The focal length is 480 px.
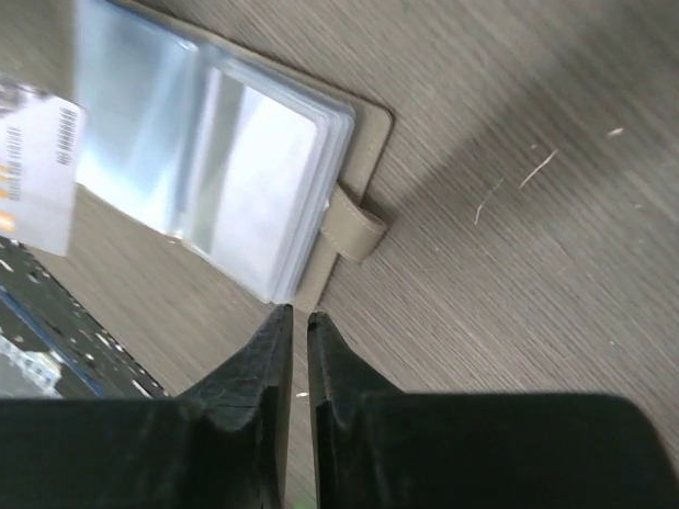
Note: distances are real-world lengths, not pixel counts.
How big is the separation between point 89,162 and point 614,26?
0.748 ft

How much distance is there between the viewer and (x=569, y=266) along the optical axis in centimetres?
18.1

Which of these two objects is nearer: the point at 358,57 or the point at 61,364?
the point at 358,57

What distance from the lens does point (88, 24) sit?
0.648 ft

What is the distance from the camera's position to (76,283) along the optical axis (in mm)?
301

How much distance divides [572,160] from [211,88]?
13.8cm

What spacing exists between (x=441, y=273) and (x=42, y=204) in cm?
16.2

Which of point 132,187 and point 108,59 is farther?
point 132,187

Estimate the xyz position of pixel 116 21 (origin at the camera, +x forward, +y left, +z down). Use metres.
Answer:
(0.191, 0.092, -0.097)

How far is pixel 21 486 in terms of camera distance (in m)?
0.029

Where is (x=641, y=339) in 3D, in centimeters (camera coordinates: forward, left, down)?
(18.4, -11.3, 3.2)

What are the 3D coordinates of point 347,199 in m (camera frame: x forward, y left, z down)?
(0.190, -0.003, -0.022)

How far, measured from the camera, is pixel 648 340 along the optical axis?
0.183 m

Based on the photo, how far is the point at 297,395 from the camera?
0.267m

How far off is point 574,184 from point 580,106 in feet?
0.086

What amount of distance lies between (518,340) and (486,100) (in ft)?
0.324

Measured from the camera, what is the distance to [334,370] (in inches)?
3.65

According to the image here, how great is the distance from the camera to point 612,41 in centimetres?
14.7

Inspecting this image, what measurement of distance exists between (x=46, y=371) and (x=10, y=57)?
0.239 metres

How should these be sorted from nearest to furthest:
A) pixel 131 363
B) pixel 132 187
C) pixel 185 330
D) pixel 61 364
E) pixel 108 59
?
pixel 108 59 < pixel 132 187 < pixel 185 330 < pixel 131 363 < pixel 61 364

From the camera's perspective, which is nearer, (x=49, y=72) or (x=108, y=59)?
(x=108, y=59)

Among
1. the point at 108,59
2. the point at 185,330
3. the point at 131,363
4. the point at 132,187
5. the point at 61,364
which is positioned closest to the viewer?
the point at 108,59

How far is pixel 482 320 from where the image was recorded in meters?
0.205
